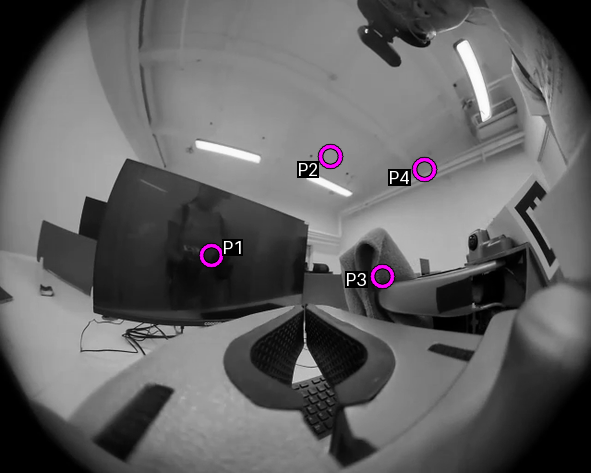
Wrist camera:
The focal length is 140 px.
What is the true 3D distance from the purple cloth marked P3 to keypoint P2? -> ~10.7 ft.
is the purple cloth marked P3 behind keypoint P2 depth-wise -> No.
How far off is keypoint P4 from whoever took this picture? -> ~7.4 ft.
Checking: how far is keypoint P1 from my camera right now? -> ~1.1 ft.
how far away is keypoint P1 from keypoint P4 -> ~12.3 ft.
